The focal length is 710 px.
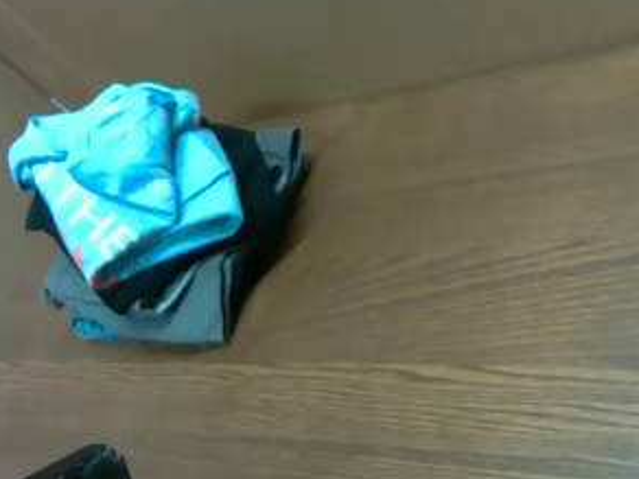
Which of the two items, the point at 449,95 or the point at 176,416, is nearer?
the point at 176,416

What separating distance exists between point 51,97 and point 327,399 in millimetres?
723

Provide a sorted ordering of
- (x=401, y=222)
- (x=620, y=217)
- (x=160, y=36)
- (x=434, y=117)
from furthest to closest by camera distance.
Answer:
(x=160, y=36)
(x=434, y=117)
(x=401, y=222)
(x=620, y=217)

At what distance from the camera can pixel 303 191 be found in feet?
2.815

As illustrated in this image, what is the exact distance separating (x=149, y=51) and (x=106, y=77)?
109mm

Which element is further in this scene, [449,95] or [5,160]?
[5,160]

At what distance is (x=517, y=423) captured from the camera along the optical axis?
514 millimetres

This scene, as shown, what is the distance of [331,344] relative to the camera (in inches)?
26.60

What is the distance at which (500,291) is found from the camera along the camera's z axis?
598mm

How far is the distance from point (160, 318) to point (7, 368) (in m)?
0.319

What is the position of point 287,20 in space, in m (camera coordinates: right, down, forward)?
(-0.033, -0.254, 0.842)

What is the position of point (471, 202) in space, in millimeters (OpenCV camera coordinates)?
(150, -37, 684)

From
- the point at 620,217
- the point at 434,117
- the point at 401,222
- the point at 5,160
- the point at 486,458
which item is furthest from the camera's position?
the point at 5,160

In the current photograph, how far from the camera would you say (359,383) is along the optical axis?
62.8 cm

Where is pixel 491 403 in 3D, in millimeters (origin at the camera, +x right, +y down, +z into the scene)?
(133, 127, 537)

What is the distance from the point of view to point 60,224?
2.394 feet

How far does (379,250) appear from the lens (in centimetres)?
71.7

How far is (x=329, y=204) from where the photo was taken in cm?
81.2

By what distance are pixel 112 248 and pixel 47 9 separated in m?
0.425

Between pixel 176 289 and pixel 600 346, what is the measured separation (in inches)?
16.92

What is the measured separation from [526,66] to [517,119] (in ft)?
0.278

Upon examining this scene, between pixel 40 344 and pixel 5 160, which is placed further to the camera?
pixel 5 160

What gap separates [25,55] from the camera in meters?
1.072
